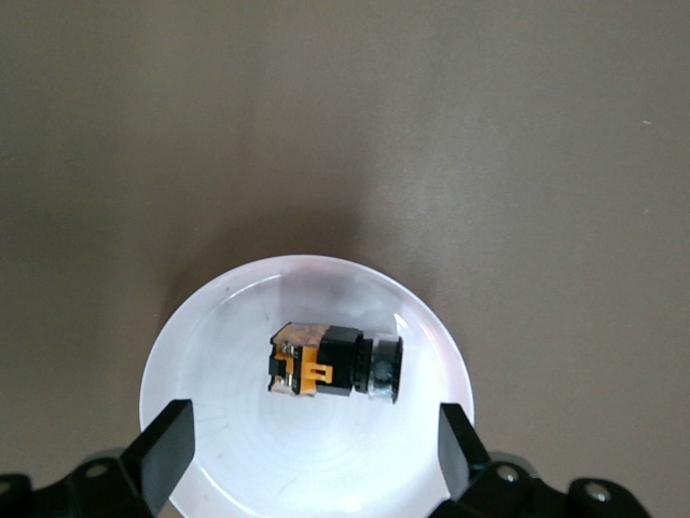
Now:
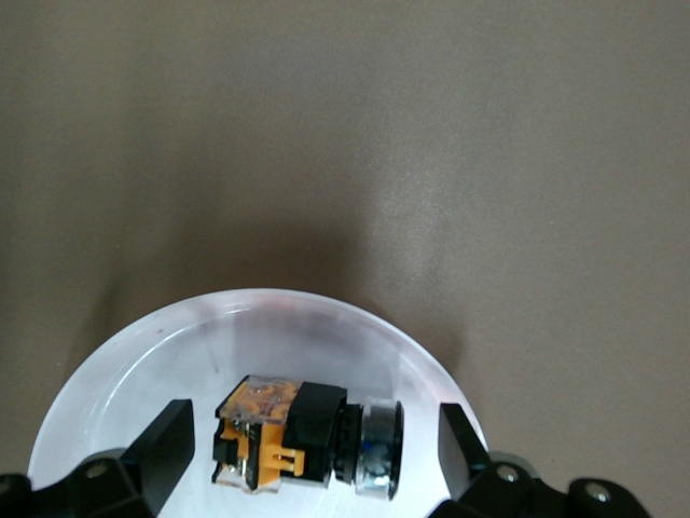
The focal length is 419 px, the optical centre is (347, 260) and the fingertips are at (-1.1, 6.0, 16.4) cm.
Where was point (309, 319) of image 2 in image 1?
[335, 279]
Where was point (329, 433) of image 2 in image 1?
[349, 355]
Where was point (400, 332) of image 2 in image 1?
[401, 286]
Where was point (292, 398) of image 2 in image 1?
[323, 334]
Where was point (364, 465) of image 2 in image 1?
[374, 377]
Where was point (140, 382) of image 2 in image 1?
[213, 328]
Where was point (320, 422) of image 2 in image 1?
[342, 347]
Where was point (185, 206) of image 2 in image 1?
[243, 198]
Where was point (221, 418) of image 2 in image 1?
[274, 344]
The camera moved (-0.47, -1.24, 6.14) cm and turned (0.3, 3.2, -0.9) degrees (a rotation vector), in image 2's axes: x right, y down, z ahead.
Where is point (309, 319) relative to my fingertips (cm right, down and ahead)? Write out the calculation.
Match in image 1: (335, 279)
Lens distortion: small
Without the rotation = (335, 279) rotated by (-0.3, -3.2, 0.9) degrees = (311, 281)
Parallax in y = 281 - 319 = -38 px
Pixels from centre = 281 - 260 = 21 px
Depth = (focal length * move down - pixels from centre * move ahead) / parallax = (419 * (-1.24) - 21 * 6.14) / (-38) = (-519.56 - 128.94) / (-38) = -648.5 / (-38) = 17.1 cm
Right of the camera = (x - centre x) * depth / focal length = (309 - 347) * 17.1 / 419 = -1.6 cm
Down from the camera = (y - centre y) * depth / focal length = (319 - 260) * 17.1 / 419 = 2.4 cm
From the fingertips = (right, down, depth) - fingertips = (-1.6, 2.4, 17.1) - (-1.1, 6.0, 16.4) = (-0.5, -3.6, 0.7) cm
Between the fingers? no
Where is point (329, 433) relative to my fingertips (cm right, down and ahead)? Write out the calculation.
Match in image 1: (349, 355)
Lens distortion: small
Without the rotation = (349, 355) rotated by (-0.3, -3.2, 0.9) degrees = (324, 357)
Parallax in y = 357 - 433 = -76 px
Pixels from centre = 357 - 260 = 97 px
Depth = (focal length * move down - pixels from centre * move ahead) / parallax = (419 * (-1.24) - 97 * 6.14) / (-76) = (-519.56 - 595.58) / (-76) = -1115.14 / (-76) = 14.7 cm
Right of the camera = (x - centre x) * depth / focal length = (329 - 347) * 14.7 / 419 = -0.6 cm
Down from the camera = (y - centre y) * depth / focal length = (433 - 260) * 14.7 / 419 = 6.1 cm
From the fingertips = (right, down, depth) - fingertips = (-0.6, 6.1, 14.7) - (-1.1, 6.0, 16.4) = (0.5, 0.1, -1.7) cm
Between the fingers? yes
